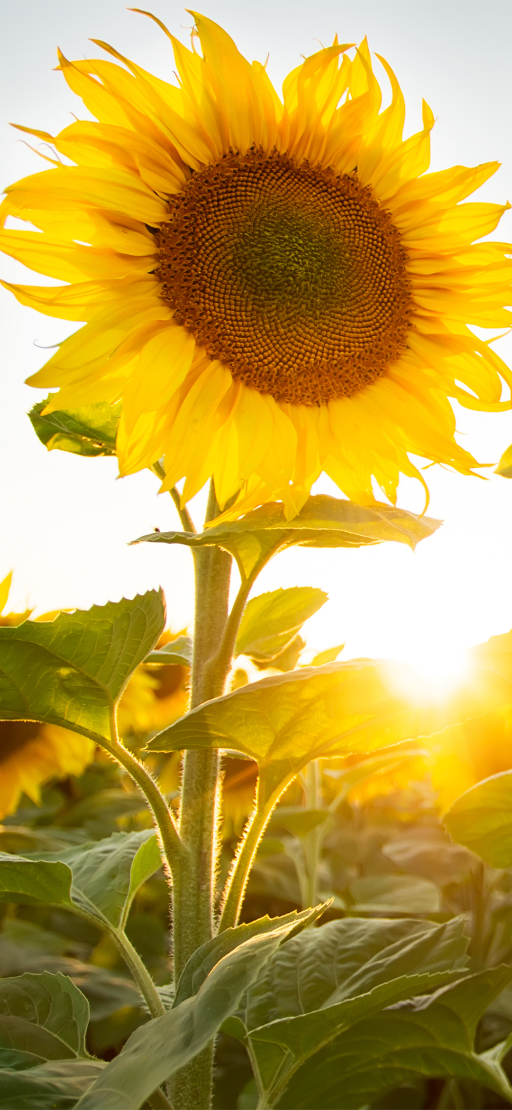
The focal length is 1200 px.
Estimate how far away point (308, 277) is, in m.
0.60
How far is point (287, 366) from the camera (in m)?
0.59
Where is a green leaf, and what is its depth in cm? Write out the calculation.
Pixel: (303, 530)
Edges: (134, 541), (438, 521)
Size in the image = √((438 − 134)² + (541 − 521)²) = 305 px
Real size ≈ 13.0 cm
Distance = focal length × real size / size in the image = 1200 × 13.0 / 305 = 51.1 cm
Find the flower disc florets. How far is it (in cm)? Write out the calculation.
Pixel: (287, 276)
Edges: (187, 185), (387, 365)
Size in the image = √((387 − 187)² + (365 − 185)²) = 269 px
Real size ≈ 13.6 cm
Distance = focal length × real size / size in the image = 1200 × 13.6 / 269 = 60.7 cm
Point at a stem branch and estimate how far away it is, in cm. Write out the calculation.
Pixel: (152, 799)
Edges: (112, 713), (181, 866)
Size in the image = √((181 − 112)² + (866 − 713)²) = 168 px
Real size ≈ 7.4 cm
Distance = focal length × real size / size in the image = 1200 × 7.4 / 168 = 52.9 cm
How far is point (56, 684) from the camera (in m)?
0.52
